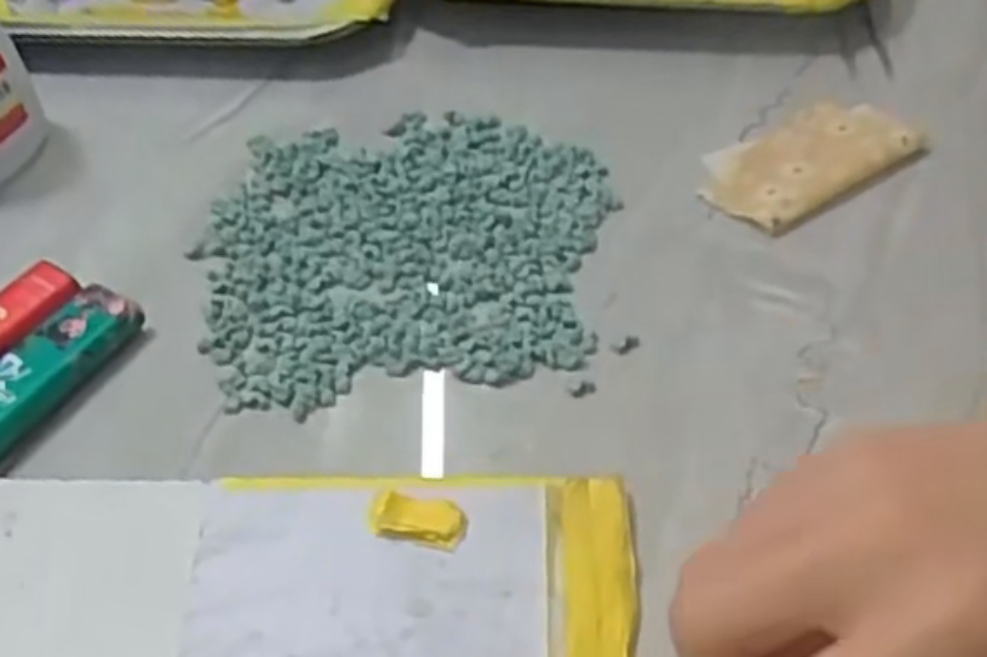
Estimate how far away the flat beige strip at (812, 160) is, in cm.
36.1
